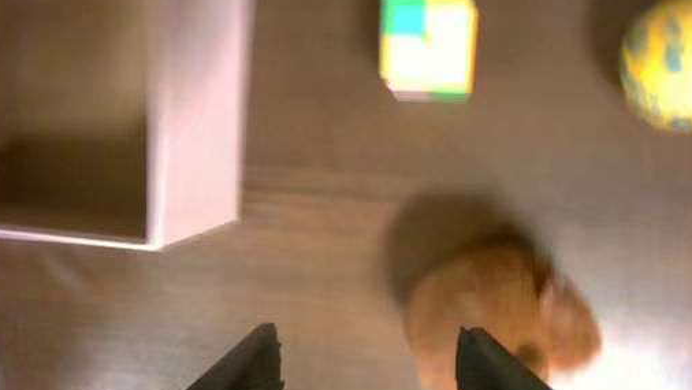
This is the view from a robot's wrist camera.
[request] How far is the spot at (82, 15) from where the picture was taken?
[reply] roughly 0.351m
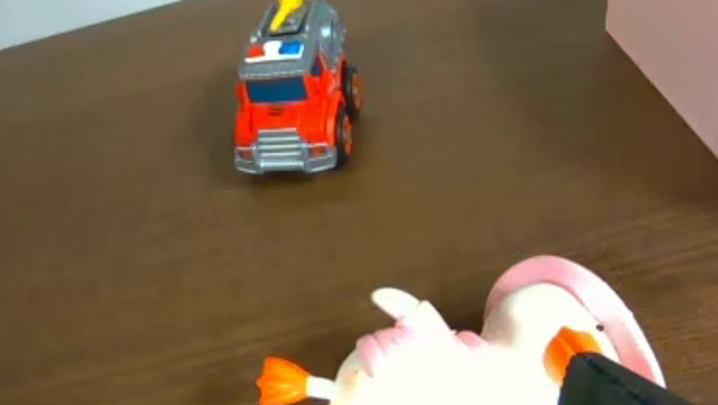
[request] How far is the spot at (295, 49) from where the picture was taken?
[reply] roughly 0.317m
